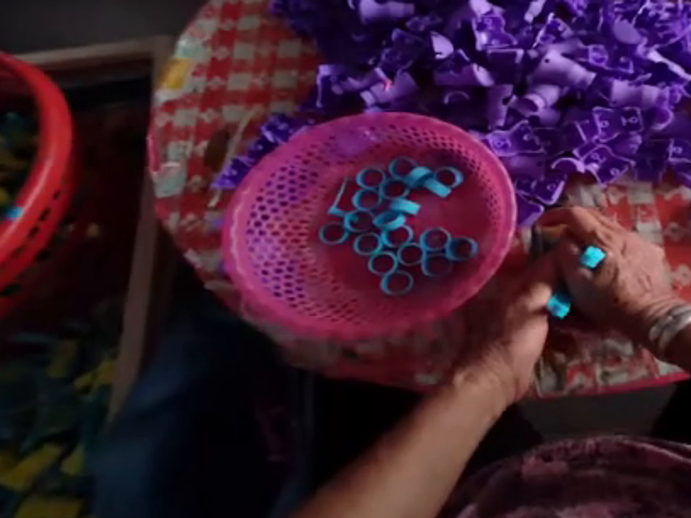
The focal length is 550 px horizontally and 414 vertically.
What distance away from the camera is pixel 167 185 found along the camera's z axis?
0.628 metres

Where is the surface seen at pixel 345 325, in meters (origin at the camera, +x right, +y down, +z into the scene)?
(0.005, 0.061, 0.460)

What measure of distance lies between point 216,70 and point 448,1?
0.278 meters

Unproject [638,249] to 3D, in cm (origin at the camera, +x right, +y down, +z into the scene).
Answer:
(21.1, 0.2, 38.5)

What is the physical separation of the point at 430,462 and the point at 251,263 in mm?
233

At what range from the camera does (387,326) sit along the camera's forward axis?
0.434 metres

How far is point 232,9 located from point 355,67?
0.198 meters

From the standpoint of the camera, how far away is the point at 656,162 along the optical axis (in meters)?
0.425

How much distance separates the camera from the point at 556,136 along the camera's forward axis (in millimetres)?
438

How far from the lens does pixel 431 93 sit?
1.634ft

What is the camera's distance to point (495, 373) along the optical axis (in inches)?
15.16

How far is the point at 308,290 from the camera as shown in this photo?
526 millimetres

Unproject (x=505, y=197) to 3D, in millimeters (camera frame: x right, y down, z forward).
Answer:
(117, -56, 417)

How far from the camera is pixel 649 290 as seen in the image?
0.375 m

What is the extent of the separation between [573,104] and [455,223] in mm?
179

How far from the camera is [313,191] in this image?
0.549m
